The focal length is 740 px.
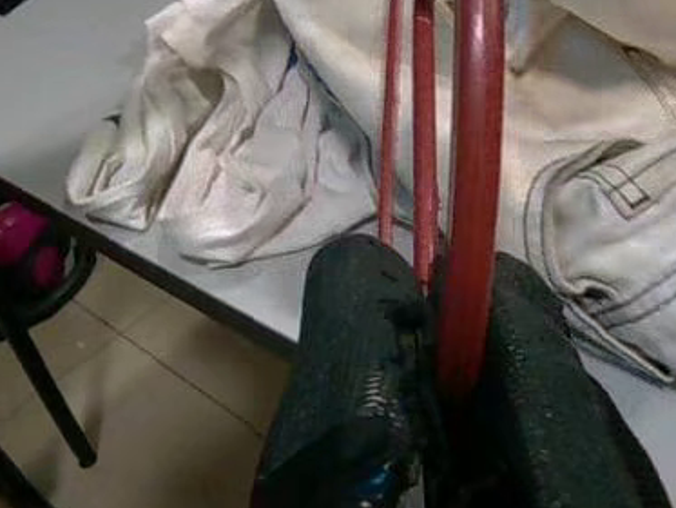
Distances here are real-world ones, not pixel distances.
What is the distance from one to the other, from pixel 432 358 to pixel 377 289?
0.034 ft

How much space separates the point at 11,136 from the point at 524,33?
0.295m

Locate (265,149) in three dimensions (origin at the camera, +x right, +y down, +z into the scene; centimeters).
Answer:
(-3.4, -4.9, 34.6)

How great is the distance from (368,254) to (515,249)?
0.461ft

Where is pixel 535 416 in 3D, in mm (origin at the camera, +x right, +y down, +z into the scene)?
(16, 13, 61)

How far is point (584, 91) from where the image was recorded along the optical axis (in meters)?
0.302

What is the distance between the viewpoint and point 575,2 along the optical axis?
0.938ft

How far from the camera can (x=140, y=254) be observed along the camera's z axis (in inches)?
12.81

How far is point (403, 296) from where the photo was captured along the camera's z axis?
0.075 m

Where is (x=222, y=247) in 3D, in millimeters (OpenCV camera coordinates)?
(-48, -3, 310)

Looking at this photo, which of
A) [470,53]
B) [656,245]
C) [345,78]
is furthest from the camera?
[345,78]

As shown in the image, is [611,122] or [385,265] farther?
[611,122]

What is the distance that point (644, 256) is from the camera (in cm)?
20.2

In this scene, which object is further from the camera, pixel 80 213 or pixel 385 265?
pixel 80 213

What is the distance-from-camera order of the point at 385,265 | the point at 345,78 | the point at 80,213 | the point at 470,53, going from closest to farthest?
the point at 470,53 → the point at 385,265 → the point at 345,78 → the point at 80,213

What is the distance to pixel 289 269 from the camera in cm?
30.3

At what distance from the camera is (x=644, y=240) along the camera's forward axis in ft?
0.666

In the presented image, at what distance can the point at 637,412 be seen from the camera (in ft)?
0.732

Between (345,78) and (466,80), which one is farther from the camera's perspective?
(345,78)

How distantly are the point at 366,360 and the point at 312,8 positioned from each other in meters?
0.237

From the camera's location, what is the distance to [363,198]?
316 mm
